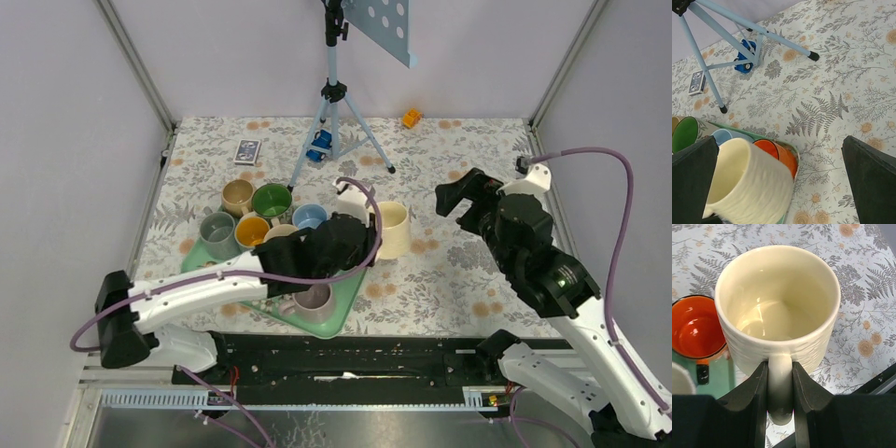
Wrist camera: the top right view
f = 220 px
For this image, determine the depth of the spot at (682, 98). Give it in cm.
79.9
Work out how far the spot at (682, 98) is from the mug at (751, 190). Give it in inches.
26.2
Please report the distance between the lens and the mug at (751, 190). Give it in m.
0.239
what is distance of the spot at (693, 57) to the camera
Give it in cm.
85.6
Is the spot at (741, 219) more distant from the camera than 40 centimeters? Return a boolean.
false
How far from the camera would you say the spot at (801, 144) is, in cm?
49.7
